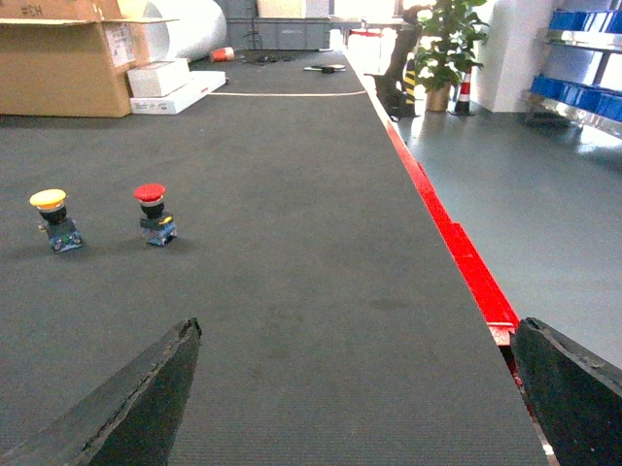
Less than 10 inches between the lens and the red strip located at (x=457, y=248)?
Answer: no
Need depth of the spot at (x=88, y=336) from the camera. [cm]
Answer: 39.1 centimeters
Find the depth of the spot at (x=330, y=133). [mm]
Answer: 1015 millimeters
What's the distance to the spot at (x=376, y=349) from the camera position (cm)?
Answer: 38.1 centimeters
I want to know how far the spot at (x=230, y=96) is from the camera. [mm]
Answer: 1409 millimeters
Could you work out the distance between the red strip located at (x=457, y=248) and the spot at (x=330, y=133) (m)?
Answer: 0.572 meters
